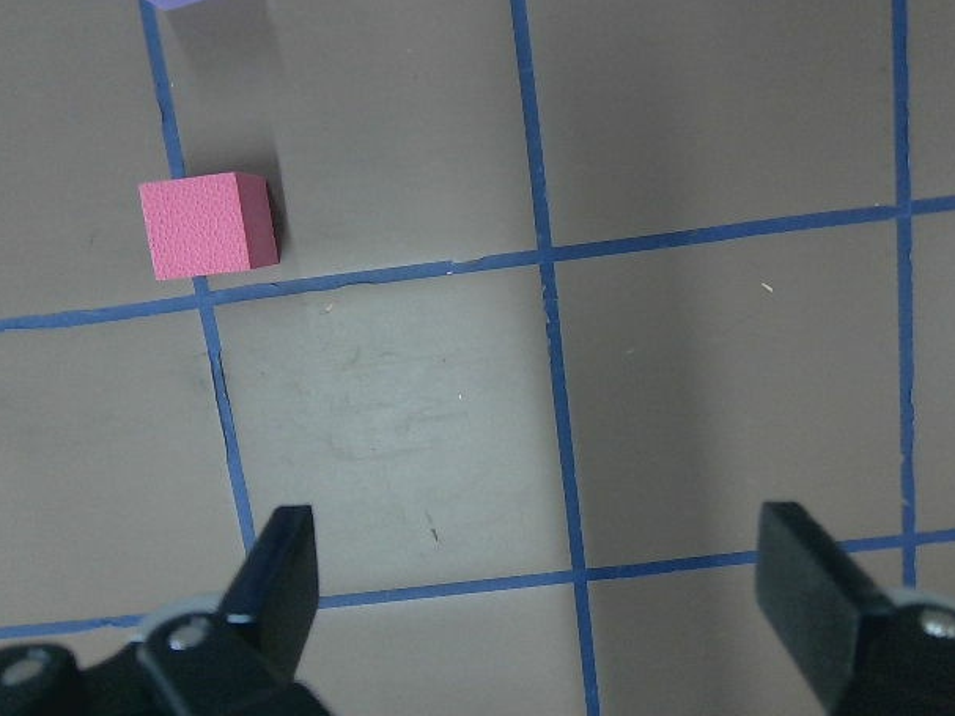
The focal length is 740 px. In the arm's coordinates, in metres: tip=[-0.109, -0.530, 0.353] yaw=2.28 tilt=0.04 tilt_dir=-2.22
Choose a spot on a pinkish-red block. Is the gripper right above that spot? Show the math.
Pinkish-red block: pixel (210, 225)
Where the gripper would land: (516, 307)
Offset right in the picture: about -0.185 m
Offset up in the picture: about 0.060 m
Picture right, in the arm's axes = (cos(yaw), sin(yaw)) = (cos(2.28), sin(2.28)) = (-0.651, 0.759)
Picture up, in the arm's axes = (-sin(yaw), cos(yaw)) = (-0.759, -0.651)
Move = offset right * picture right + offset up * picture up = -0.185 * (-0.651, 0.759) + 0.060 * (-0.759, -0.651) = (0.075, -0.179) m
Target = tip + move = (-0.109, -0.530) + (0.075, -0.179) = (-0.034, -0.709) m
Length of the move = sqrt(0.075^2 + (-0.179)^2) = 0.194 m
Lined up (within 0.02 m)? 0.194 >= 0.02, so no
